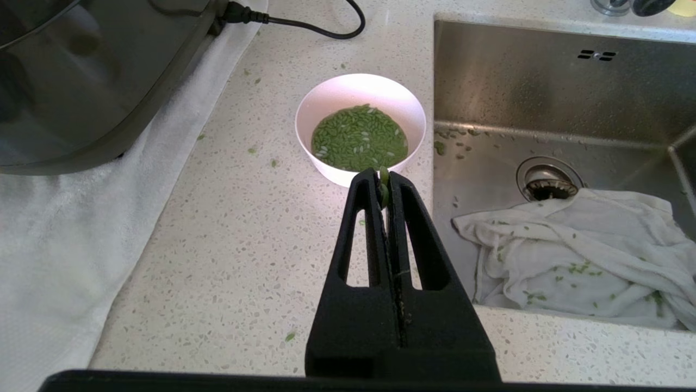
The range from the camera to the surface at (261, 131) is 15.8 inches.
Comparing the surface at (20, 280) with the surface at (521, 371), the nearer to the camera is the surface at (521, 371).
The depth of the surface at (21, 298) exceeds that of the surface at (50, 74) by 3.5 inches.
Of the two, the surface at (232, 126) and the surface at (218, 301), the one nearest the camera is the surface at (218, 301).
